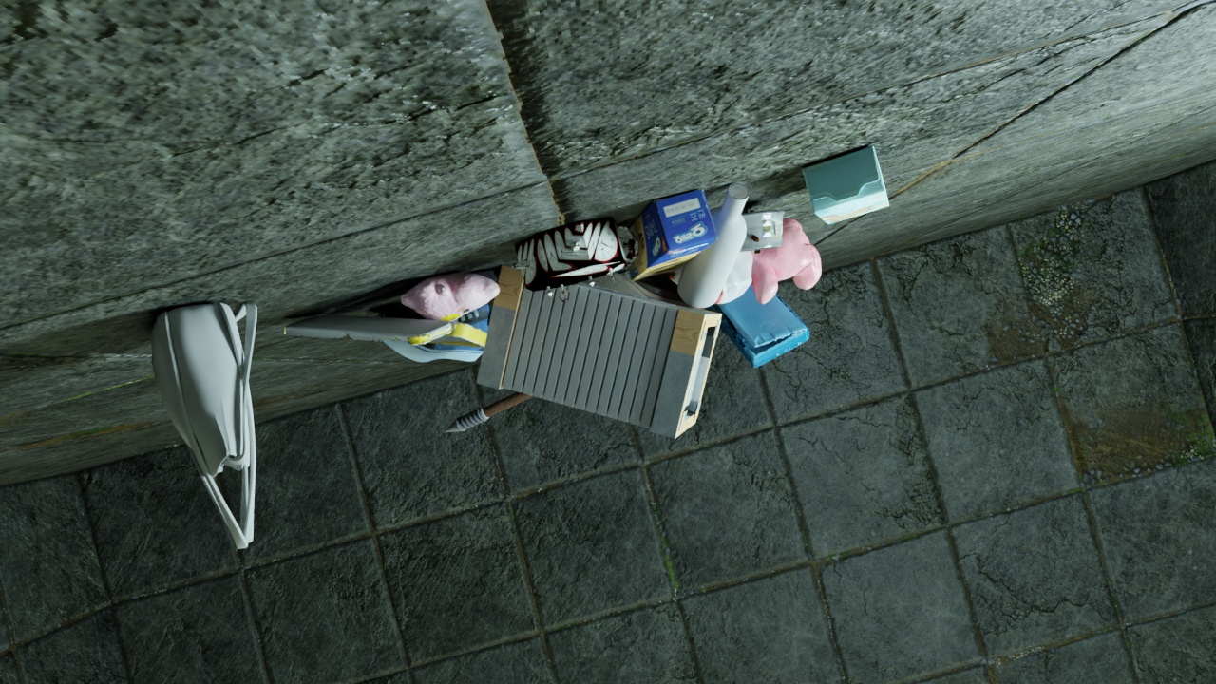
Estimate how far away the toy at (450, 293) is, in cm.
97.2
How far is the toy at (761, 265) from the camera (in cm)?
116.8
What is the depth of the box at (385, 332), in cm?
98.1
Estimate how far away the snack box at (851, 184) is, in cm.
96.1
